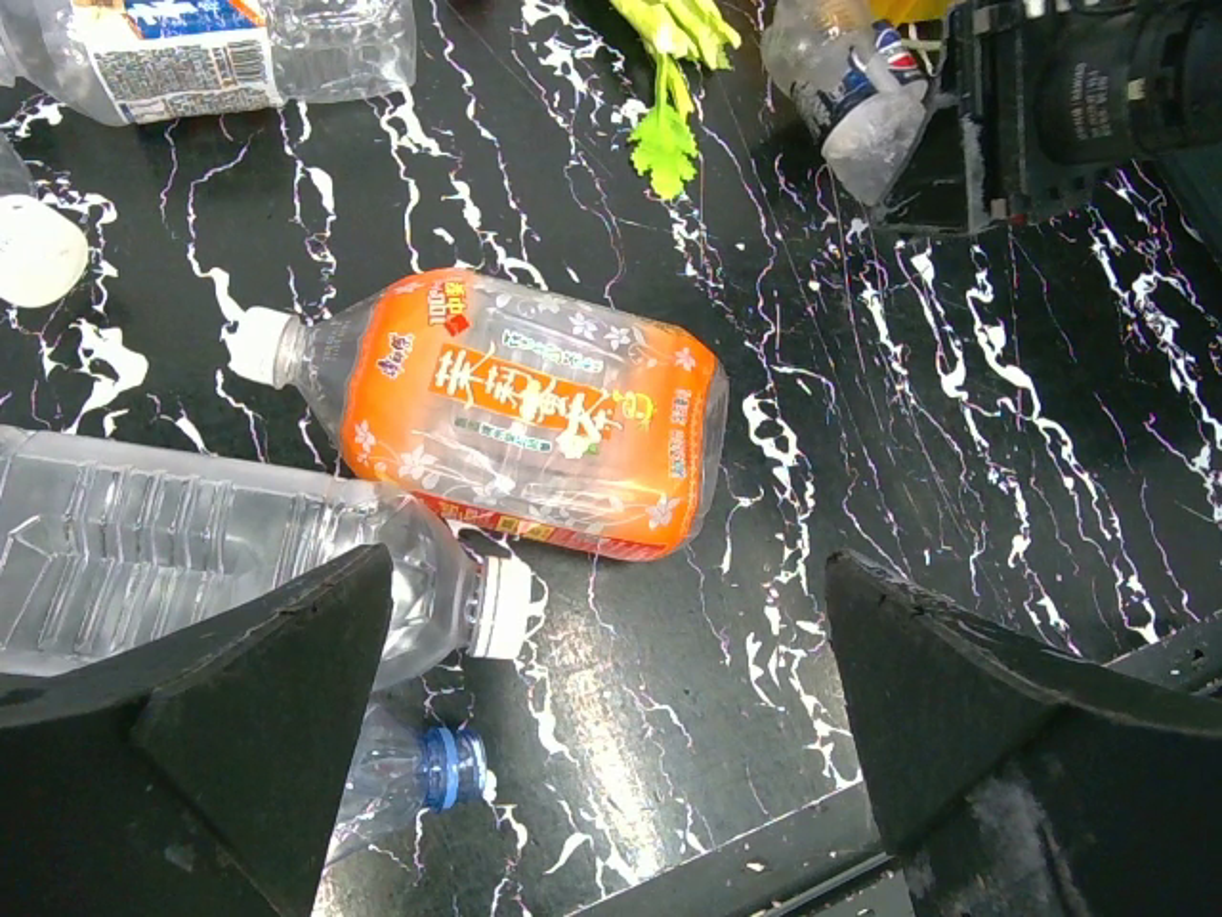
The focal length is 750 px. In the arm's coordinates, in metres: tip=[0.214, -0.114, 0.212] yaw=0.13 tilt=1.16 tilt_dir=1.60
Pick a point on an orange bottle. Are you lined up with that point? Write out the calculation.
Orange bottle: at (554, 419)
Going straight down, the gripper lands at: (514, 619)
Offset right in the picture ≈ 0.009 m
Offset up in the picture ≈ 0.076 m
Picture right, in the arm's axes = (cos(yaw), sin(yaw)) = (cos(0.13), sin(0.13)) = (0.992, 0.130)
Picture up, in the arm's axes = (-sin(yaw), cos(yaw)) = (-0.130, 0.992)
Move = offset right × picture right + offset up × picture up = 0.009 × (0.992, 0.130) + 0.076 × (-0.130, 0.992) = (-0.001, 0.077) m
Target = tip + move = (0.214, -0.114) + (-0.001, 0.077) = (0.213, -0.037) m
Length of the move = √((-0.001)² + 0.077²) = 0.077 m
Lined up (within 0.02 m)? 0.077 ≥ 0.02, so no
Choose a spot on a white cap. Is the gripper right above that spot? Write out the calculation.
White cap: at (44, 249)
Going straight down, the gripper lands at: (514, 619)
Offset right in the picture ≈ -0.192 m
Offset up in the picture ≈ 0.137 m
Picture right, in the arm's axes = (cos(yaw), sin(yaw)) = (cos(0.13), sin(0.13)) = (0.992, 0.130)
Picture up, in the arm's axes = (-sin(yaw), cos(yaw)) = (-0.130, 0.992)
Move = offset right × picture right + offset up × picture up = -0.192 × (0.992, 0.130) + 0.137 × (-0.130, 0.992) = (-0.208, 0.111) m
Target = tip + move = (0.214, -0.114) + (-0.208, 0.111) = (0.006, -0.003) m
Length of the move = √((-0.208)² + 0.111²) = 0.236 m
Lined up (within 0.02 m)? 0.236 ≥ 0.02, so no
